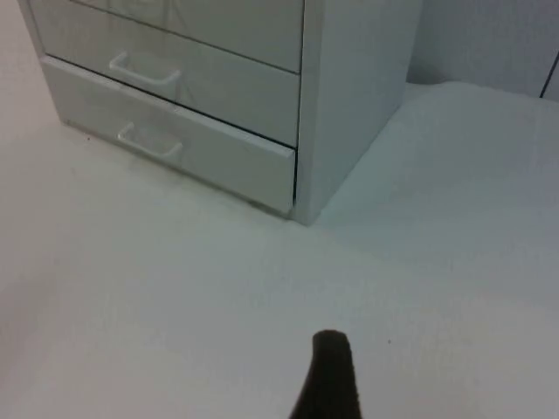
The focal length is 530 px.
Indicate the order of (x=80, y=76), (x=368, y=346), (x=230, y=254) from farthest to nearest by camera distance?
(x=80, y=76) → (x=230, y=254) → (x=368, y=346)

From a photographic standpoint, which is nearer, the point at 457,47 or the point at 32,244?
the point at 32,244

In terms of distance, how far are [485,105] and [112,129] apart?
0.47m

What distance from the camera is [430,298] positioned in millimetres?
483

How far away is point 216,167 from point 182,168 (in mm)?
49

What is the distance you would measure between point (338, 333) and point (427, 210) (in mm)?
194

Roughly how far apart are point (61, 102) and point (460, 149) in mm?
467

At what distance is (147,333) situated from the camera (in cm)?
45.2

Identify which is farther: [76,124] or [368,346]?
[76,124]

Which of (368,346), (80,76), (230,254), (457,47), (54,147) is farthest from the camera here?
(457,47)

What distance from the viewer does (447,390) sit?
42.0 cm

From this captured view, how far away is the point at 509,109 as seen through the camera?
698 mm

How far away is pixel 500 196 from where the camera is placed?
58.0 centimetres

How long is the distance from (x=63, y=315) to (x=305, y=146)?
0.839ft

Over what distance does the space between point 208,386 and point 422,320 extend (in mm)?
191

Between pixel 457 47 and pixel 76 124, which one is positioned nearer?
pixel 76 124

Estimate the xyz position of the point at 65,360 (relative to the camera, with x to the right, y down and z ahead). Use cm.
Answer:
(-17.2, 10.9, 43.4)

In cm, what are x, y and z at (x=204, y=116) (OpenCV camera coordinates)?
(-7.1, -10.4, 51.1)

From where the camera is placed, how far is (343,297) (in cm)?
48.1

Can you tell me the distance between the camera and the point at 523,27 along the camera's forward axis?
696mm

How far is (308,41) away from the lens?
398mm

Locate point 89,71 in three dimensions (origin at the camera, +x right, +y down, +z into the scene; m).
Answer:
(-0.197, -0.161, 0.561)

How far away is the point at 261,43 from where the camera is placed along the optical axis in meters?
0.42
